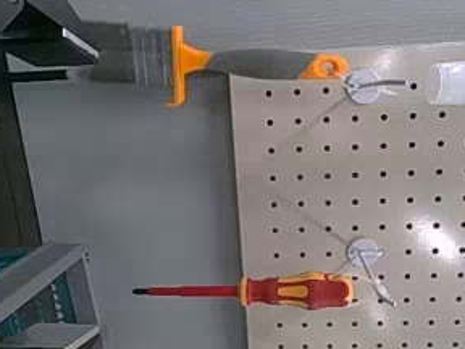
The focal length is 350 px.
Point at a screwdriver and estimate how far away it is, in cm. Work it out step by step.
Position in the image: (312, 290)
Endpoints: (133, 290), (352, 290)
Size in the image = 352 - 133 = 219 px
Actual size ≈ 19.9 cm
Distance = focal length × actual size / size in the image = 350 × 19.9 / 219 = 31.8 cm
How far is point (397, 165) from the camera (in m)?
0.362
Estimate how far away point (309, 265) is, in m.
0.392
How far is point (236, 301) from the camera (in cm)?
43.9
